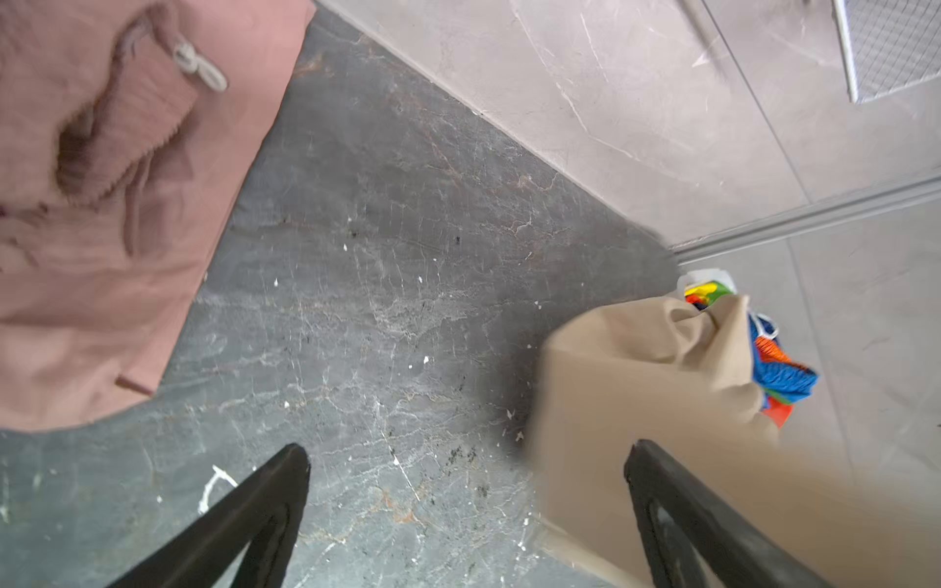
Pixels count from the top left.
What forward distance along the gripper's axis separates the fingertips from the salmon-pink shorts located at (x=101, y=229)? [cm] Answer: 9.8
How much should the claw move across and up or down to aim at the salmon-pink shorts located at (x=101, y=229)? [cm] Answer: left: 18.2, up: 3.6
